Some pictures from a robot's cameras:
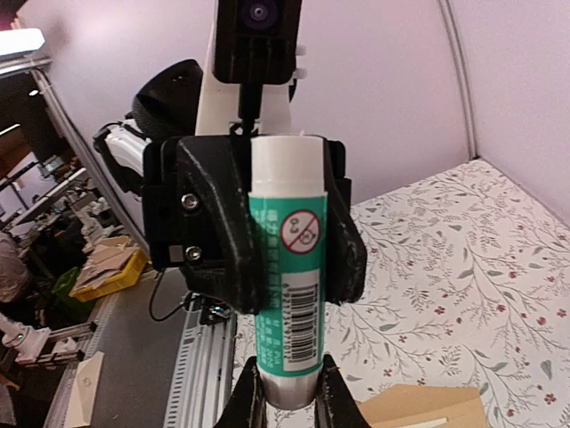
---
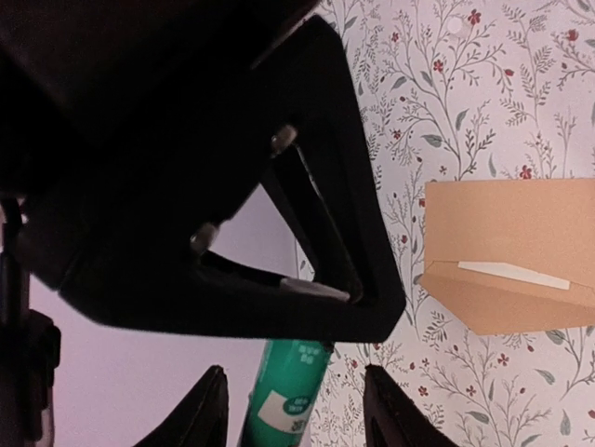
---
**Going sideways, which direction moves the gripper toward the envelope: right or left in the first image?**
Right.

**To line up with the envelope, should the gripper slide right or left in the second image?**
Right.

